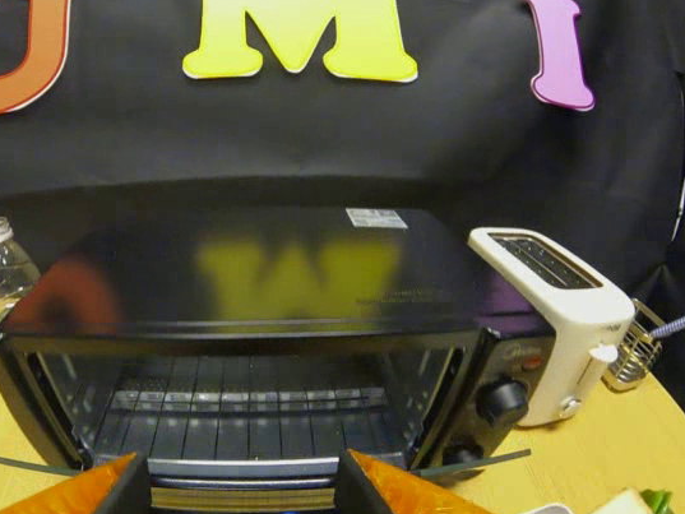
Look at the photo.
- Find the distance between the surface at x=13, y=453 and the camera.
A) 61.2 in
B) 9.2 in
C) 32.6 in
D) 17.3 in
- B
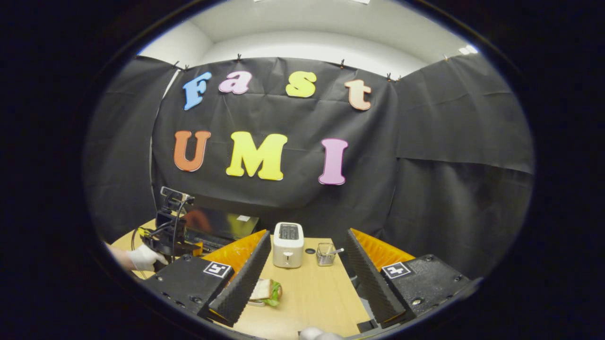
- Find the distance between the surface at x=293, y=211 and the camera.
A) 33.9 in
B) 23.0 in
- A
